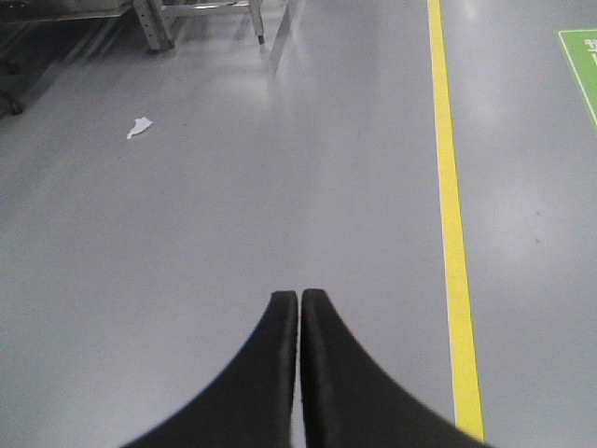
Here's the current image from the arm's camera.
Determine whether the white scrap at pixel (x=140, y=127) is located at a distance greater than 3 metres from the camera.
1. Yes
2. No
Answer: 2. No
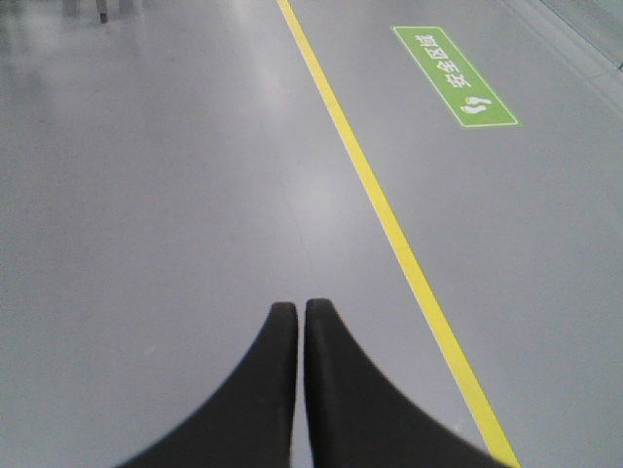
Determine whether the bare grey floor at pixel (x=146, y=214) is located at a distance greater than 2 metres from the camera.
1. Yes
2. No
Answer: 2. No
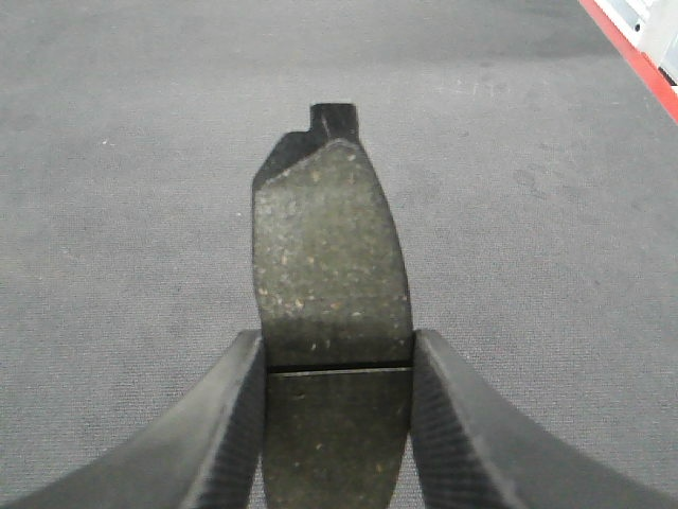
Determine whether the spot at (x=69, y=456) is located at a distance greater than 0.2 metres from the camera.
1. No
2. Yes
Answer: 2. Yes
